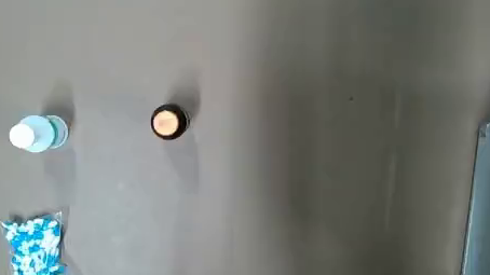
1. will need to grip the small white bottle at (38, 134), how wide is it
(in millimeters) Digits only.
46
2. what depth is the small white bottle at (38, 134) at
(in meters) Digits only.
0.503
